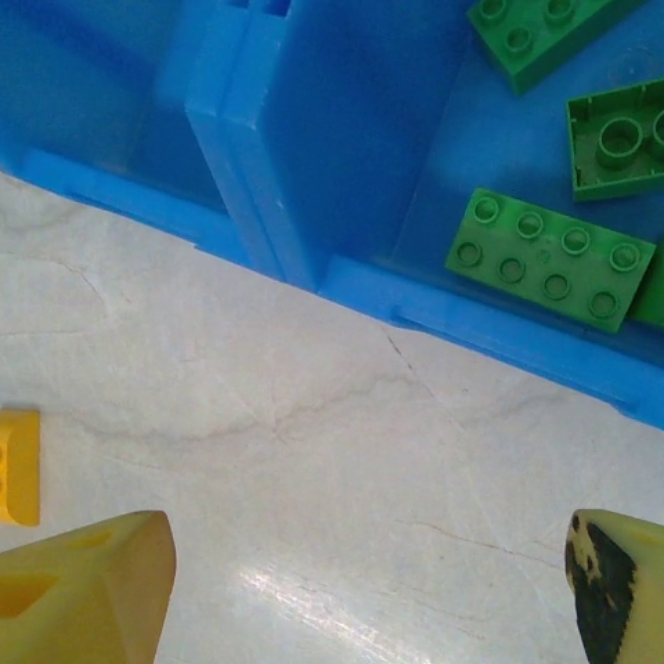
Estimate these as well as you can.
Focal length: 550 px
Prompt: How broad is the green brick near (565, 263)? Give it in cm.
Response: Approximately 3.1 cm.

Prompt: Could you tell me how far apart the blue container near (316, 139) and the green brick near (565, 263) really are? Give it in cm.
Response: Approximately 9.4 cm.

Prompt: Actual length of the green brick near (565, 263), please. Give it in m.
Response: Approximately 0.062 m.

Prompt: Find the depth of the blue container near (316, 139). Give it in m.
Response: Approximately 0.142 m.

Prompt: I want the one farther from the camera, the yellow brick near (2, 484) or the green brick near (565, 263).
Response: The yellow brick.

